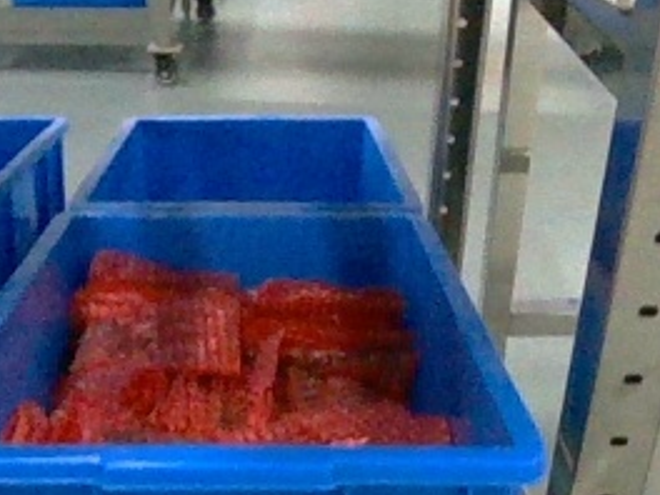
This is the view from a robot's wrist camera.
Query: Is pixel <43, 286> at a shallower depth than pixel <23, 441>?
Result: No.
Query: Estimate how far from the lens pixel <416, 356> is. Measure in meters. Round it.
Result: 0.87 m.
Query: Looking at this photo, what's the depth of pixel <476, 413>? Measure in meters. Round it.
Result: 0.64 m.
Query: Tell me the distance between the camera and pixel <58, 238>. Measure in meters. Round it.
Result: 0.88 m.
